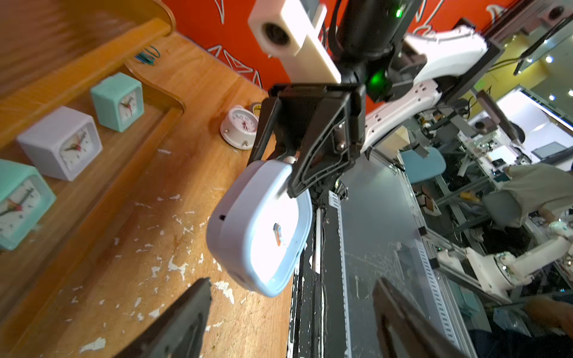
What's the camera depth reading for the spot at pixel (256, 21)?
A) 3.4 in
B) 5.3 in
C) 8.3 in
B
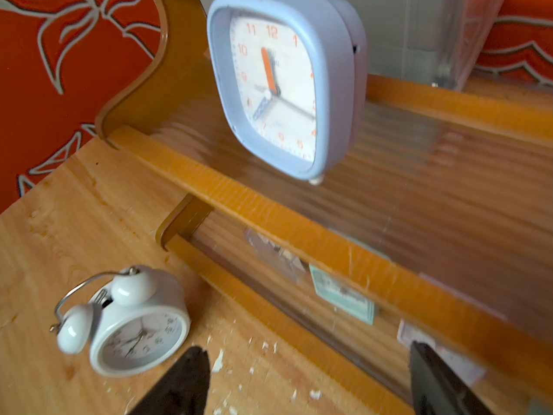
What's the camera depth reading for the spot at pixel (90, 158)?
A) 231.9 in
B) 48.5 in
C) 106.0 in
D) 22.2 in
D
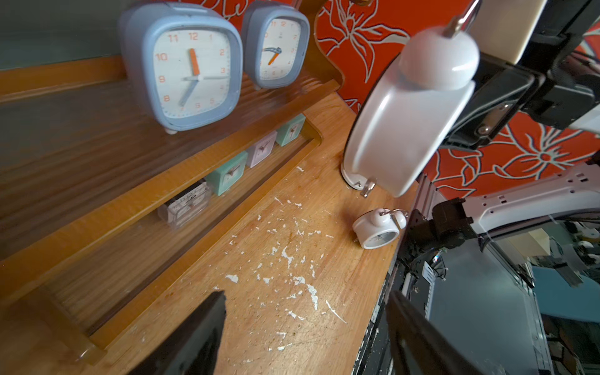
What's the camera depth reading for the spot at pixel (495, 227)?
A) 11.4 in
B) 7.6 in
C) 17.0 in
C
